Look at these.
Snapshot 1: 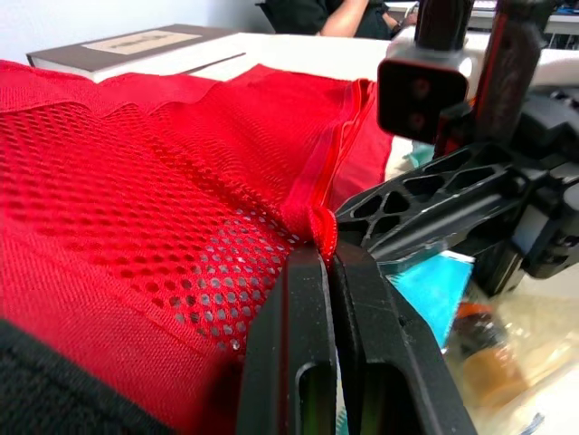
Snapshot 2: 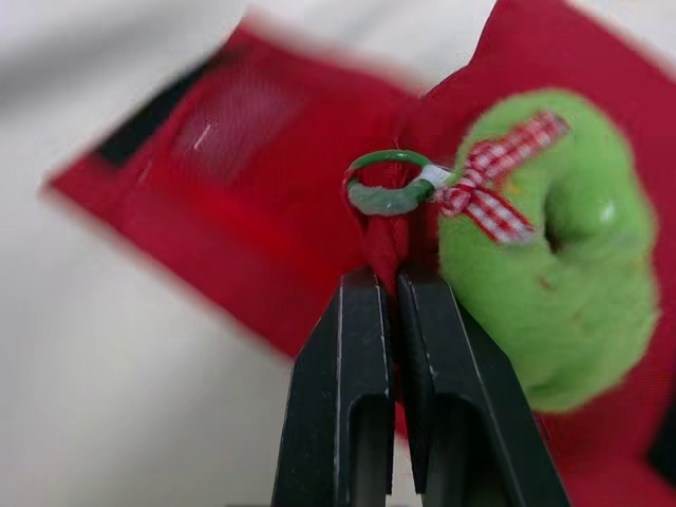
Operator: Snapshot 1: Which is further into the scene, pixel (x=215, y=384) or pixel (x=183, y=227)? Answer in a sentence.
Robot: I think pixel (x=183, y=227).
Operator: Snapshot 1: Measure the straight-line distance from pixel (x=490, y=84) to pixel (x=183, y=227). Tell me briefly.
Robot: roughly 10.9 cm
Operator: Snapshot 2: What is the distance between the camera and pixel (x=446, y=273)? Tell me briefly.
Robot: About 8.0 cm.
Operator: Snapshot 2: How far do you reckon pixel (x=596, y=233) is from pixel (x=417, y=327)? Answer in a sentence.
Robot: My estimate is 4.6 cm.
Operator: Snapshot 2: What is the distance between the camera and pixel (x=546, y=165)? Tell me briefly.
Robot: 8.4 cm from the camera.
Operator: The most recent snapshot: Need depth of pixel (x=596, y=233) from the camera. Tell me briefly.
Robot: Depth: 8.3 cm.
